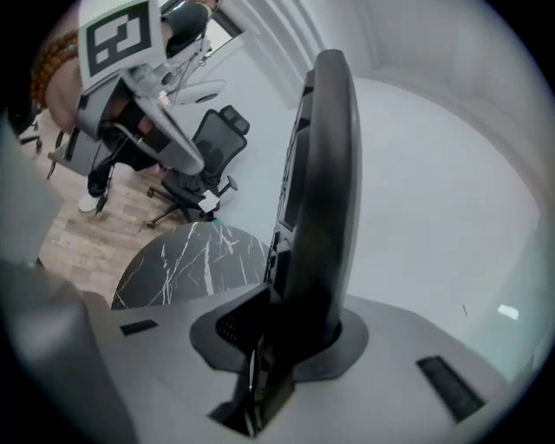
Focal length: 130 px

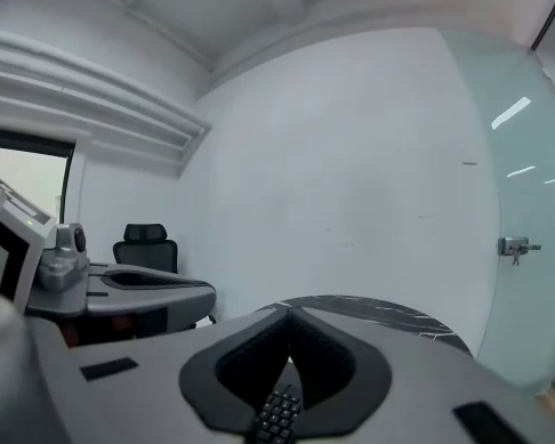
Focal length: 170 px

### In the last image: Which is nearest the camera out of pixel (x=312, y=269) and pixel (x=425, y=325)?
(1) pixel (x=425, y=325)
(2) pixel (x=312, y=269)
1

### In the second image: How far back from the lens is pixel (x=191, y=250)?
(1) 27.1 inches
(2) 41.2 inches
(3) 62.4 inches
3

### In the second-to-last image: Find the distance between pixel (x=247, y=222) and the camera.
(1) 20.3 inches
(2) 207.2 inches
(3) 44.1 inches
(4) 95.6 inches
3

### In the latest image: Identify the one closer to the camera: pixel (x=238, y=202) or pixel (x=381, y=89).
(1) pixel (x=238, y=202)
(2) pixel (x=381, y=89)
2

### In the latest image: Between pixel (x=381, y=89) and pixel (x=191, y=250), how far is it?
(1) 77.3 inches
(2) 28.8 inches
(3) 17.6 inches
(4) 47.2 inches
1

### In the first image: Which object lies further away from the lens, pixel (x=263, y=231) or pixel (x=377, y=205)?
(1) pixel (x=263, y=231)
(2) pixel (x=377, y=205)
1

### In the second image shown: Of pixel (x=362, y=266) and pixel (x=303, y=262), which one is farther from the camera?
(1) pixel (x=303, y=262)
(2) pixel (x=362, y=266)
1

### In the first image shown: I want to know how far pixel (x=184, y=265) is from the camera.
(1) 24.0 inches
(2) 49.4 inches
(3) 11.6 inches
3

